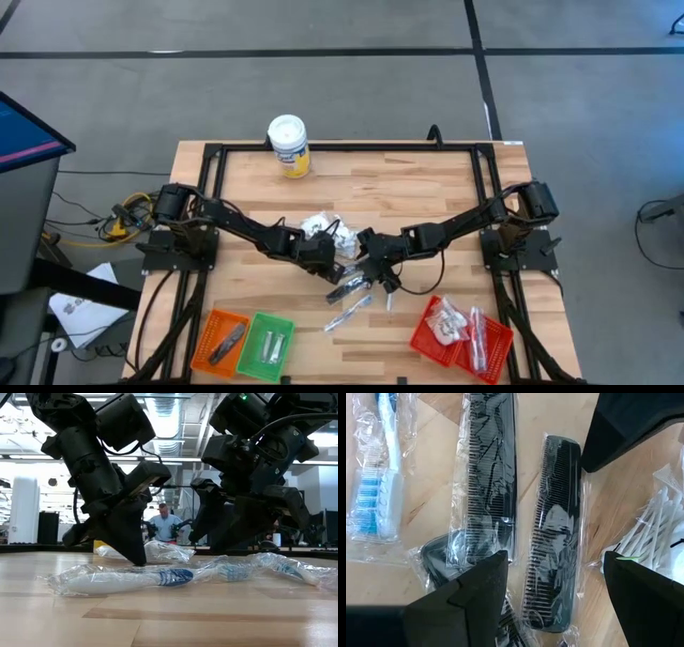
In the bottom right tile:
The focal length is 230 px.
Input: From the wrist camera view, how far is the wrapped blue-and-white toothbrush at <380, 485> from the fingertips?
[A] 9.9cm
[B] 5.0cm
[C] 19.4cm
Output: A
